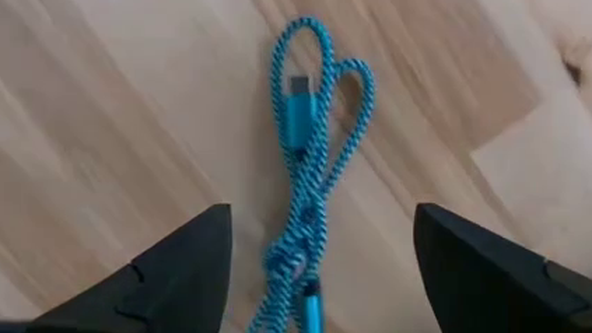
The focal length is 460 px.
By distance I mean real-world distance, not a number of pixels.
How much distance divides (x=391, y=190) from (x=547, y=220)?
0.065 m

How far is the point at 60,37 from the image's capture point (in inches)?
5.99

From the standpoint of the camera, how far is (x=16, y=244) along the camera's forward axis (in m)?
0.170

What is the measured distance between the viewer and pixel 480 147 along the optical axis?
6.76 inches

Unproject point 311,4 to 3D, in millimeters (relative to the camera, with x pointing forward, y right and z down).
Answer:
(155, 5, -56)

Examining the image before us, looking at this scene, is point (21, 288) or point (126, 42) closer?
point (126, 42)

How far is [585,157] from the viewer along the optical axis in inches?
6.91

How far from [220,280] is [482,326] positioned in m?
0.049

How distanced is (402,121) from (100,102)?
0.110 m

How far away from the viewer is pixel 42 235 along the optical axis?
6.67 inches

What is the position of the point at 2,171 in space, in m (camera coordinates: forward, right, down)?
(0.162, -0.107, 0.002)

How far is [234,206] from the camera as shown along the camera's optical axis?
0.562ft

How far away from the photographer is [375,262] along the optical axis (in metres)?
0.181

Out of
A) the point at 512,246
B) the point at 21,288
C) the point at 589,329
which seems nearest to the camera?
the point at 589,329

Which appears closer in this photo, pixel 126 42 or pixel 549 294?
pixel 549 294

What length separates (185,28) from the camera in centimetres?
15.4

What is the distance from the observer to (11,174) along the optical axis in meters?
0.163

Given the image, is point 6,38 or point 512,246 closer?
point 512,246

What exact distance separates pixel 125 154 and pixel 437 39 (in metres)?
0.120

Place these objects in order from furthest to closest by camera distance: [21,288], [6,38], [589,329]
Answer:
[21,288] > [6,38] > [589,329]

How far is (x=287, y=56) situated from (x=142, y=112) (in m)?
0.056

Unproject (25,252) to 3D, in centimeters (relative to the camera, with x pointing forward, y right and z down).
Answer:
(17.1, -10.3, 3.3)
